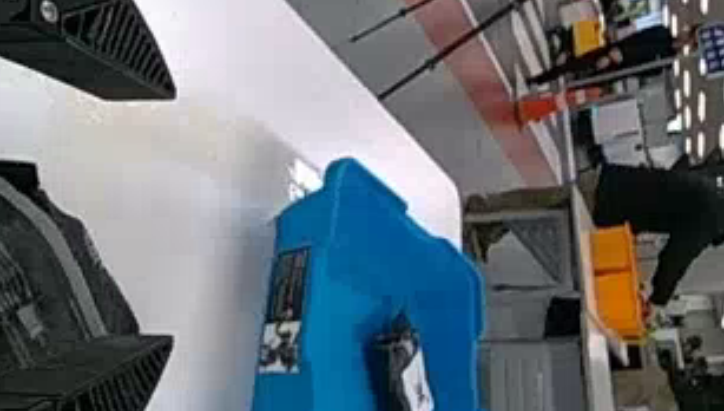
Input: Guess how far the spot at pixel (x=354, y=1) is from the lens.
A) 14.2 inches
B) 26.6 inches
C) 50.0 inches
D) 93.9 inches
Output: D
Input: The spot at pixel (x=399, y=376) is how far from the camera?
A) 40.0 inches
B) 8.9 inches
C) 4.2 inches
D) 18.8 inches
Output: D
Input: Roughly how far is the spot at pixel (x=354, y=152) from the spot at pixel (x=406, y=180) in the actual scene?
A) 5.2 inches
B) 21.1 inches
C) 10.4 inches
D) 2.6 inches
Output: A
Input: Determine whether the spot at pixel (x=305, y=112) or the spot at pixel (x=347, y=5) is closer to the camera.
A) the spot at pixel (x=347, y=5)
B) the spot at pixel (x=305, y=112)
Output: B
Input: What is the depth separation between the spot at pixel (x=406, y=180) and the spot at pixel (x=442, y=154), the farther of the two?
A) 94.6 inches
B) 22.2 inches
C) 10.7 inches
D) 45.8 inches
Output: A
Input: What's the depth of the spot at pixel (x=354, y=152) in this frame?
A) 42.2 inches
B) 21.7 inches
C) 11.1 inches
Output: B
